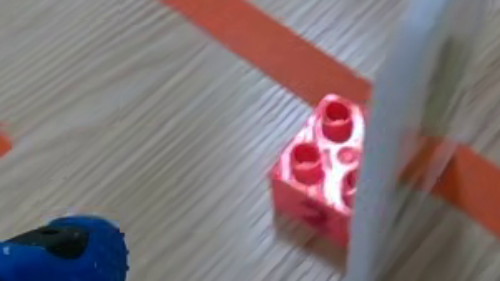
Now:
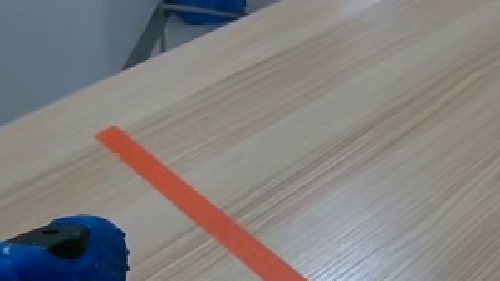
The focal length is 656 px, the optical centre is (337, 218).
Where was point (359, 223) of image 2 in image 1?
out of view
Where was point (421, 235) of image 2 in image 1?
out of view
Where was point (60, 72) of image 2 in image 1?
out of view
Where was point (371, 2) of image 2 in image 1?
out of view
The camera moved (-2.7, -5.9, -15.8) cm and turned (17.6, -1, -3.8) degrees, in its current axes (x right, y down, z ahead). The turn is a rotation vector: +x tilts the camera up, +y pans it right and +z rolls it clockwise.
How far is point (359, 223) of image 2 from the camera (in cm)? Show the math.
Same point in image 1: out of view, so can't triangulate
Depth ≈ 44.6 cm
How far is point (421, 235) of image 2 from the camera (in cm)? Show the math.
Same point in image 1: out of view, so can't triangulate
Depth ≈ 44.0 cm
